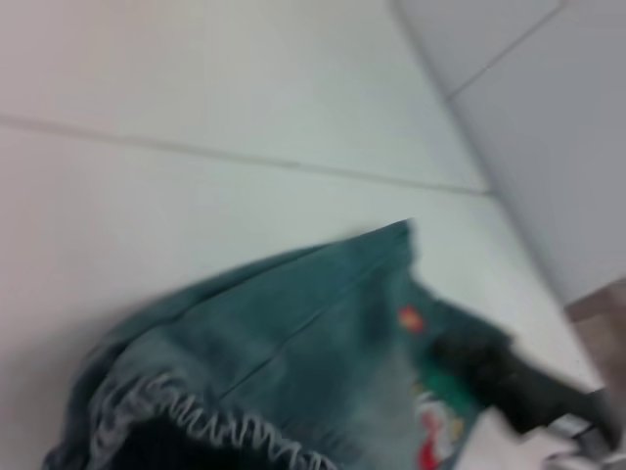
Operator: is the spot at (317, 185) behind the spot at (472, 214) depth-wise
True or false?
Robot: false
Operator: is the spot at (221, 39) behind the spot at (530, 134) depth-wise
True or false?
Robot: false
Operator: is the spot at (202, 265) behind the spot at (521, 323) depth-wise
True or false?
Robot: false
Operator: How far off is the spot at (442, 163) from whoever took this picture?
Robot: I'd say 0.841 metres.
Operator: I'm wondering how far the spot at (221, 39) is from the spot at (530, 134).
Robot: About 0.514 metres.
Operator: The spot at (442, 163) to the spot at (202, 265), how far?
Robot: Somewhere around 0.507 metres.
